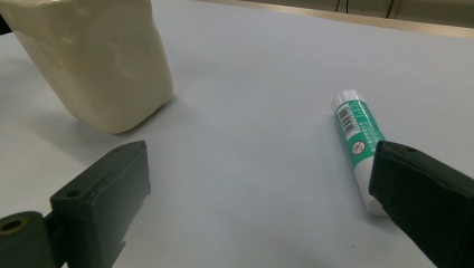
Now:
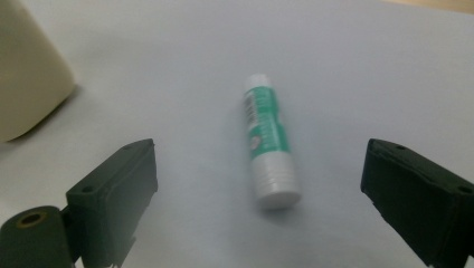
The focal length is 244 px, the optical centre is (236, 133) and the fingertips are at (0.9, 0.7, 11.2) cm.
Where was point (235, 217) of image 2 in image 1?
[339, 219]
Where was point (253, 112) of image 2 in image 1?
[351, 121]
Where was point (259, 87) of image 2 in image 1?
[354, 100]
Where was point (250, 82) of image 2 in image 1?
[343, 96]
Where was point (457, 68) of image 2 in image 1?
out of view
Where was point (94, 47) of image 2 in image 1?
[185, 66]
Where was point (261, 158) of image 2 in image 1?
[366, 161]
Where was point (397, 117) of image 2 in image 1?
out of view
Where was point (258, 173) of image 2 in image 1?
[364, 177]
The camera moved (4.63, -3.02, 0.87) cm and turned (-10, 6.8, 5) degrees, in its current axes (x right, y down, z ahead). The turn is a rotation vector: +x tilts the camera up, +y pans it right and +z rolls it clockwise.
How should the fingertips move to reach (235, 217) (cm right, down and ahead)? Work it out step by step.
Match in image 1: (339, 219)
Lens distortion: small
Corrected for the turn = (339, 219) rotated by (10, -6.8, -5) degrees = (308, 164)
Shift in x = 308 - 235 = 73 px
Pixels from centre = 308 - 236 = 72 px
Depth = (focal length × move right - pixels from centre × move ahead) / shift = (244 × 4.63 - 72 × 0.87) / 73 = (1129.72 - 62.64) / 73 = 1067.08 / 73 = 14.6 cm
Right of the camera = (x - centre x) × depth / focal length = (235 - 236) × 14.6 / 244 = -0.1 cm
Down from the camera = (y - centre y) × depth / focal length = (217 - 133) × 14.6 / 244 = 5.0 cm
From the fingertips = (right, down, depth) - fingertips = (-0.1, 5.0, 14.6) - (0.9, 0.7, 11.2) = (-1.0, 4.3, 3.4) cm
Between the fingers? no
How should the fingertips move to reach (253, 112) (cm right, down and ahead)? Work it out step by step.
Match in image 1: (351, 121)
Lens distortion: small
Corrected for the turn = (351, 121) rotated by (10, -6.8, -5) degrees = (317, 70)
Shift in x = 317 - 253 = 64 px
Pixels from centre = 317 - 236 = 81 px
Depth = (focal length × move right - pixels from centre × move ahead) / shift = (244 × 4.63 - 81 × 0.87) / 64 = (1129.72 - 70.47) / 64 = 1059.25 / 64 = 16.6 cm
Right of the camera = (x - centre x) × depth / focal length = (253 - 236) × 16.6 / 244 = 1.2 cm
Down from the camera = (y - centre y) × depth / focal length = (112 - 133) × 16.6 / 244 = -1.4 cm
From the fingertips = (right, down, depth) - fingertips = (1.2, -1.4, 16.6) - (0.9, 0.7, 11.2) = (0.3, -2.1, 5.4) cm
Between the fingers? no
